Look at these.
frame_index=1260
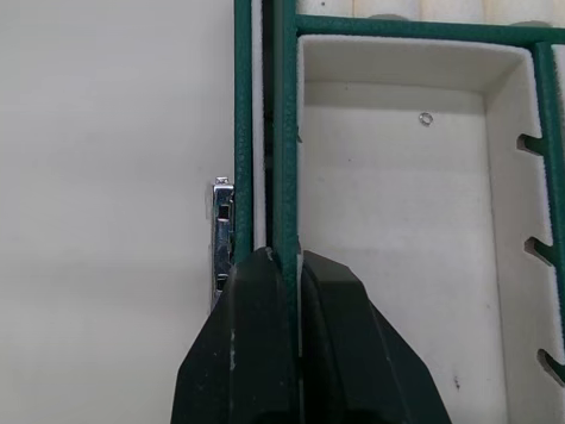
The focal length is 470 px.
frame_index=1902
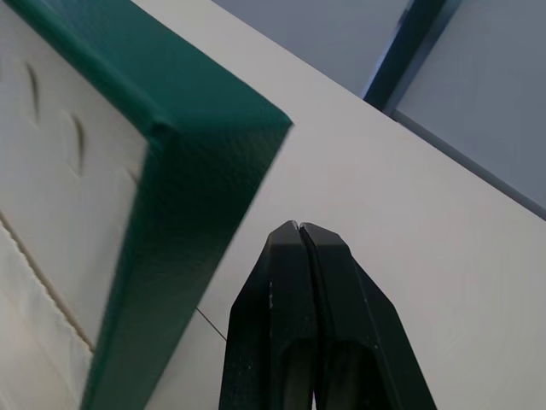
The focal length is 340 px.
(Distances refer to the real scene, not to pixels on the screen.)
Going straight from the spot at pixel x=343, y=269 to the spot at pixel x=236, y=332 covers 0.025 meters.
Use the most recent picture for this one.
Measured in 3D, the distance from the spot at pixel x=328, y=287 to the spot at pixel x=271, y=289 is 0.011 meters.
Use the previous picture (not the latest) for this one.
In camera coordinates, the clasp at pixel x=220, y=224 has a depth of 0.116 meters.
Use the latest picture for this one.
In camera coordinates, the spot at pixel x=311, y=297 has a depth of 0.065 meters.
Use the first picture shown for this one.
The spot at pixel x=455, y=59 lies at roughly 0.118 meters from the camera.
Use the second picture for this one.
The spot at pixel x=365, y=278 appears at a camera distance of 0.072 meters.
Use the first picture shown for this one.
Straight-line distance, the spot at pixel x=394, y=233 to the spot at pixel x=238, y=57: 0.058 meters.
